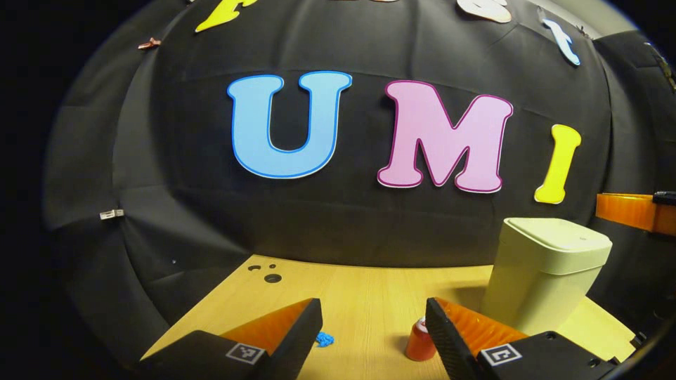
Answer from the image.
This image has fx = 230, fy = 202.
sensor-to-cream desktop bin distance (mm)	220
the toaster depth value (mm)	can't see any toaster
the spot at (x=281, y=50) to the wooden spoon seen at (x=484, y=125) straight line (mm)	no wooden spoon visible
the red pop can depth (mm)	281
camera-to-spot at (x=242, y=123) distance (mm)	558
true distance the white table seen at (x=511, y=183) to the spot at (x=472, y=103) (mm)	not in this picture
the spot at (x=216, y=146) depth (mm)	582
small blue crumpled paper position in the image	(x=325, y=339)
